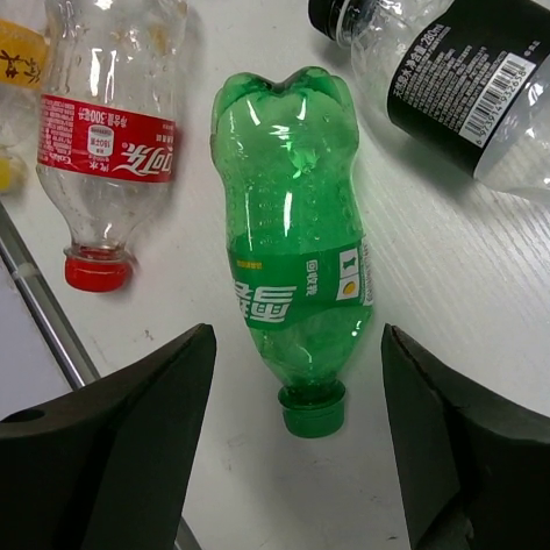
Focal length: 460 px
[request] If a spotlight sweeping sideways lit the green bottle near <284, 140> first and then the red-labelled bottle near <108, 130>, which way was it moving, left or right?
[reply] Left.
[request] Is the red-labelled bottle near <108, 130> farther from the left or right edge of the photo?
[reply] Right.
